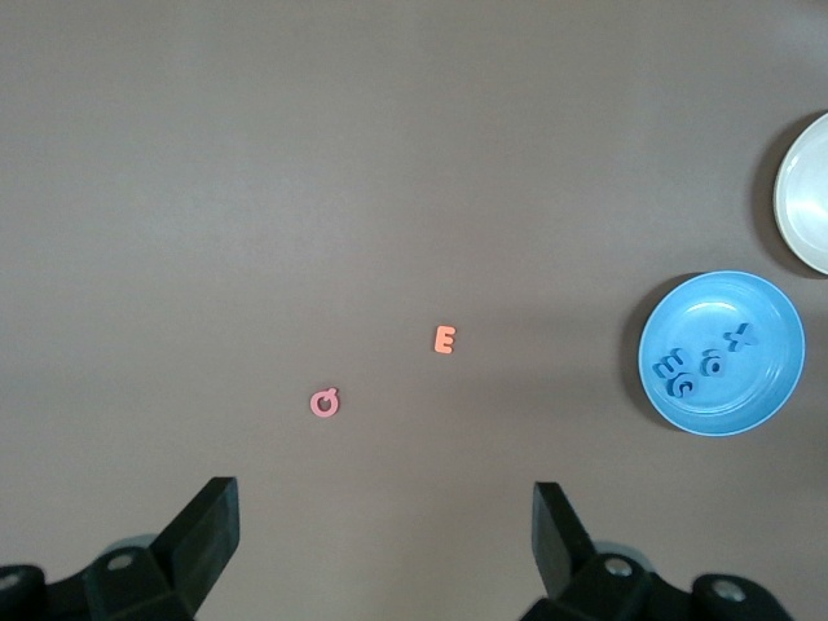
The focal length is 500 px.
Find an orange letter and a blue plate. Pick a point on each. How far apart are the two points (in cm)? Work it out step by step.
Orange letter: at (444, 339), depth ≈ 59.5 cm
Blue plate: at (722, 342), depth ≈ 60.0 cm
Offset across the image ≈ 33.6 cm
Depth offset = 60.0 − 59.5 = 0.5 cm
Straight-line distance = √(offset across the image² + depth offset²) = √(33.6² + 0.5²) = 33.6 cm
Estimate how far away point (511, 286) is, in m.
0.596
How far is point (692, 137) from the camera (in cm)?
58.0
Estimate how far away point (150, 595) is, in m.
0.095
